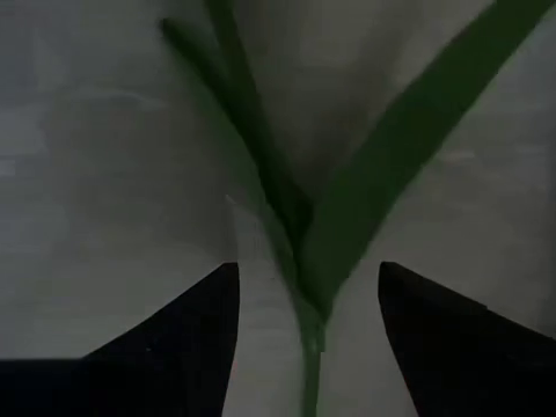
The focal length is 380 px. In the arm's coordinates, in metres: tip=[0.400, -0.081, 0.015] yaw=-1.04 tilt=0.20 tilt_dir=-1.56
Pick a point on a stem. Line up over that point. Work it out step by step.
Stem: pixel (302, 313)
Where the gripper would land: (304, 260)
Offset right in the picture ~ 0.001 m
Offset up in the picture ~ -0.025 m
Picture right, in the arm's axes = (cos(yaw), sin(yaw)) = (cos(-1.04), sin(-1.04)) = (0.506, -0.862)
Picture up, in the arm's axes = (-sin(yaw), cos(yaw)) = (0.862, 0.506)
Move = offset right * picture right + offset up * picture up = 0.001 * (0.506, -0.862) + (-0.025) * (0.862, 0.506) = (-0.021, -0.014) m
Goal = tip + move = (0.400, -0.081) + (-0.021, -0.014) = (0.379, -0.095) m
Distance to move = sqrt((-0.021)**2 + (-0.014)**2) = 0.025 m
Already lined up (within 0.02 m)? 0.025 >= 0.02, so no
